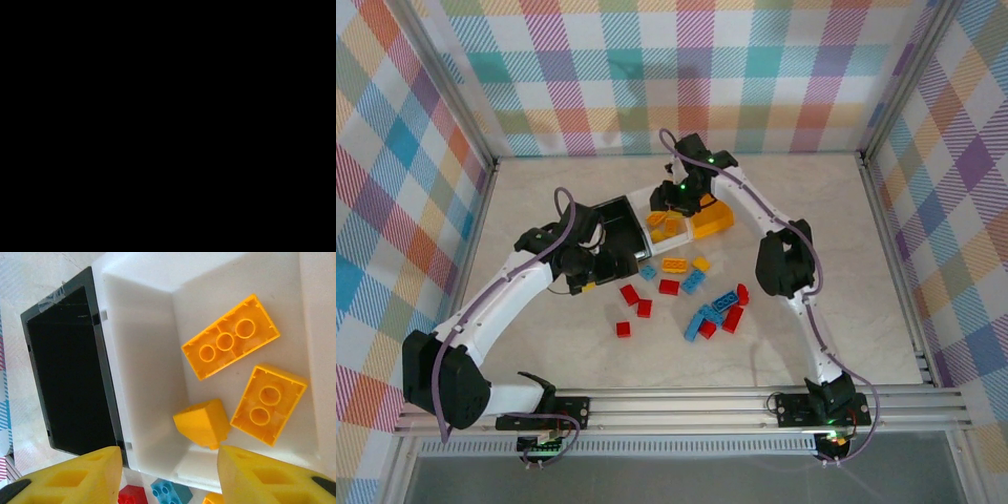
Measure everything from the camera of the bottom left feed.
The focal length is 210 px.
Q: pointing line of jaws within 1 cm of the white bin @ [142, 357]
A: No
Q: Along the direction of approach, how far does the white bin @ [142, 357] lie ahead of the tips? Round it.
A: 3 in
